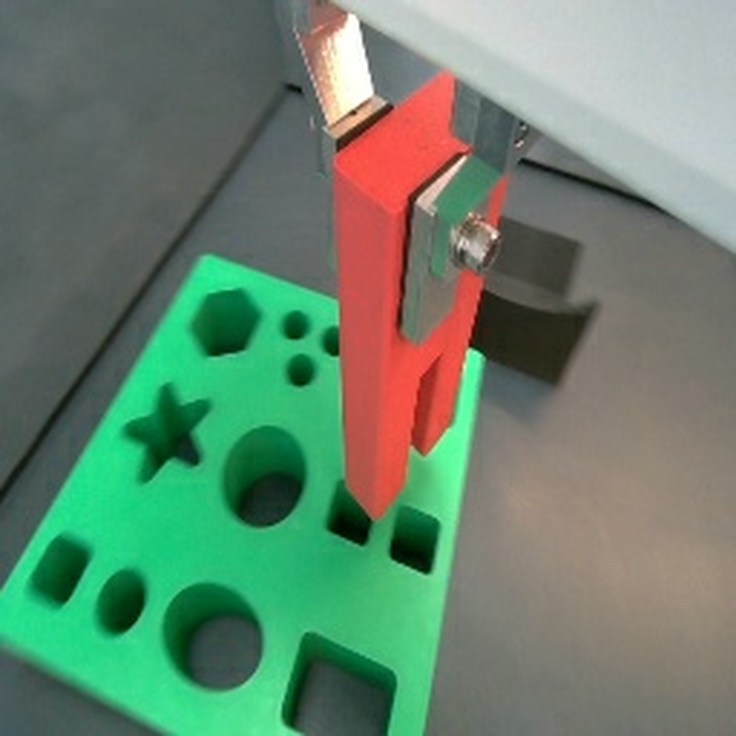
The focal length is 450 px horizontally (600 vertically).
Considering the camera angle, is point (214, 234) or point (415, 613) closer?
point (415, 613)

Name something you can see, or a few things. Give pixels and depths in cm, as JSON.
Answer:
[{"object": "green block", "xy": [116, 547], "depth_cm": 25.4}]

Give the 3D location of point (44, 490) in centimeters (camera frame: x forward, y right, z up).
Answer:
(31.9, -22.5, -6.4)

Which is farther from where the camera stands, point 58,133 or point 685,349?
point 685,349

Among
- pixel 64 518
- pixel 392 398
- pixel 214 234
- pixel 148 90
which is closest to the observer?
pixel 392 398

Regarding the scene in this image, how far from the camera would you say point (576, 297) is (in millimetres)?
424

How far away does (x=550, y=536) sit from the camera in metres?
0.318

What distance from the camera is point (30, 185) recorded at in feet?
1.060

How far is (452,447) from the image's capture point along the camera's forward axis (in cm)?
29.2

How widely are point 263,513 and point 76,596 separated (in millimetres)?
116

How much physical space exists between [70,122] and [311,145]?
0.249 metres

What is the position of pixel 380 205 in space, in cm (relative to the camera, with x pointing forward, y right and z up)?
(11.3, 0.5, 3.1)

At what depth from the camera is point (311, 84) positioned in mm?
119

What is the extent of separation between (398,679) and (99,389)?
284 mm

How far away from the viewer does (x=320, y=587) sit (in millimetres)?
249

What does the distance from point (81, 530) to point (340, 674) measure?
0.540ft

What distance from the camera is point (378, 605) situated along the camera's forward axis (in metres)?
0.246

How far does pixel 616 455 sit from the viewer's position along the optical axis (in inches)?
13.71
